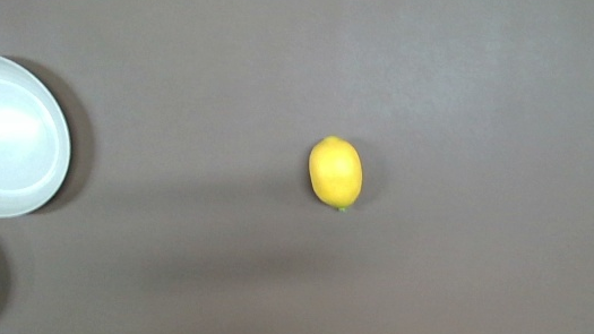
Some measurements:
Set the gripper width for the lemon: how wide is it? [cm]
Answer: 6.0 cm.
longest dimension the lemon
[cm]
Answer: 8.4 cm.
camera to the lemon distance pls
[cm]
Answer: 50.3 cm.
